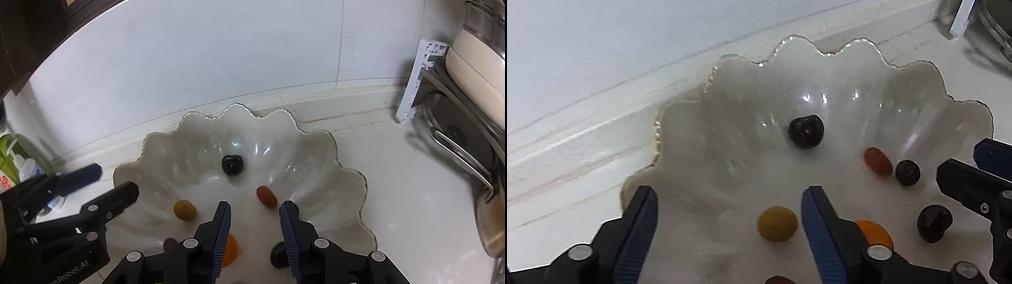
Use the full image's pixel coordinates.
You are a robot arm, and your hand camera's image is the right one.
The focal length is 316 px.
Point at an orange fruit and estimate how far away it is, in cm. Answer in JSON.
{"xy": [878, 233], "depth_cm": 17.3}
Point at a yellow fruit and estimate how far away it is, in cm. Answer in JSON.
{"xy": [776, 224], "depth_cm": 20.5}
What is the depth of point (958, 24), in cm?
33.3
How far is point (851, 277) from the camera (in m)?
0.067
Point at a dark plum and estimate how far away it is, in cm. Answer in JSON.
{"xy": [934, 222], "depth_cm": 18.4}
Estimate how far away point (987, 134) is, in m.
0.190
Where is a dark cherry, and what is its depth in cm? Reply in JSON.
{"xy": [804, 131], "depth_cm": 24.6}
